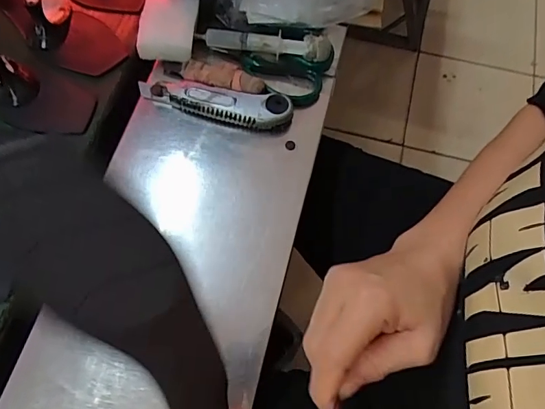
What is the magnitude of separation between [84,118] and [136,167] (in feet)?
0.320

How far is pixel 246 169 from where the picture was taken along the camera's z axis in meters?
0.449

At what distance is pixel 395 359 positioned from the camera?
27.5 centimetres

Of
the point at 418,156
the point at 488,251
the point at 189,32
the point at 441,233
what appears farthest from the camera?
the point at 418,156

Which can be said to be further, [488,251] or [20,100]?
[20,100]

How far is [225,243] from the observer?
0.410 metres

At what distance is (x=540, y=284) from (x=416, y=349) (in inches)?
3.33

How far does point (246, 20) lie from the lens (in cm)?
49.1

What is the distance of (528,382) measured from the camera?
0.695 feet

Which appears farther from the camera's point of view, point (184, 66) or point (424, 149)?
point (424, 149)

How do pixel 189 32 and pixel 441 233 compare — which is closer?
pixel 441 233

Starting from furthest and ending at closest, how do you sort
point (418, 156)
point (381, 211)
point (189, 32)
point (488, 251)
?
1. point (418, 156)
2. point (381, 211)
3. point (189, 32)
4. point (488, 251)

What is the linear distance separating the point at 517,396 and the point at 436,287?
0.257ft

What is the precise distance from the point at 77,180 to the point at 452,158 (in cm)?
137.8

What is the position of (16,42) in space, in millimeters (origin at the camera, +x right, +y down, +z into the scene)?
(-303, -192, 526)

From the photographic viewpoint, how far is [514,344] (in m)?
0.225

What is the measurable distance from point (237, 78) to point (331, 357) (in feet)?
0.984

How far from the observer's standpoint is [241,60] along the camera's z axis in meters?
0.494

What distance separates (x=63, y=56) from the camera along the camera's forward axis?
1.704 ft

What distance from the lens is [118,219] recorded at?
0.766ft

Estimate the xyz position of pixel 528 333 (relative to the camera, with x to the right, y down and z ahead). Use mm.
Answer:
(128, 65, 221)

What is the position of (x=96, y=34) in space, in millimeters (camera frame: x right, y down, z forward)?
(-210, -202, 528)

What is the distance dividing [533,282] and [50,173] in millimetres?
248
